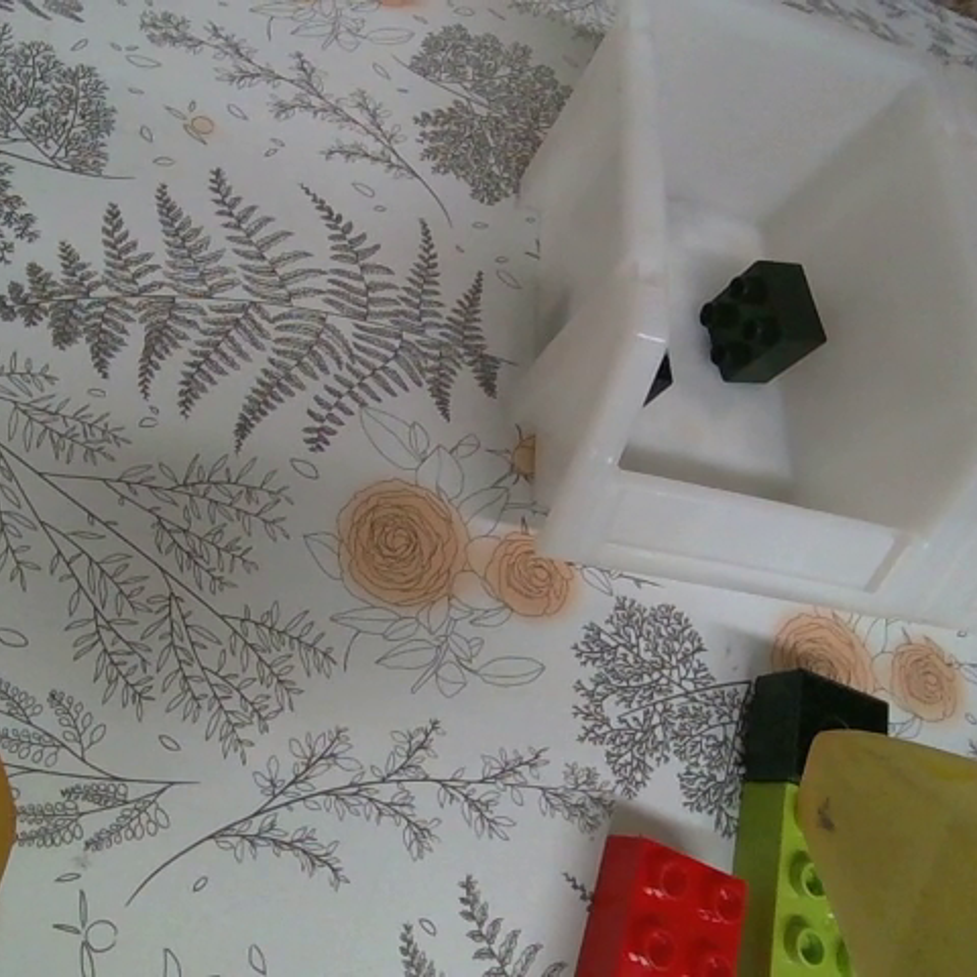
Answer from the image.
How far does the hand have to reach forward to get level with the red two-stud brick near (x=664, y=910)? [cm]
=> Approximately 6.3cm.
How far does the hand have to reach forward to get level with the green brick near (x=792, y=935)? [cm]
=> Approximately 6.4cm.
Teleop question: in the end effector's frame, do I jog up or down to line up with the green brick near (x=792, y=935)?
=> To aim directly at the green brick near (x=792, y=935), the end effector must shift, in its own frame, down.
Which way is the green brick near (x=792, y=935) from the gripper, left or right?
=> Confirmed: right.
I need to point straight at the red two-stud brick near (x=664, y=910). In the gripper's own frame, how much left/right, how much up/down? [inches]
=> The gripper should go 2.6in to the right and 4.3in down.
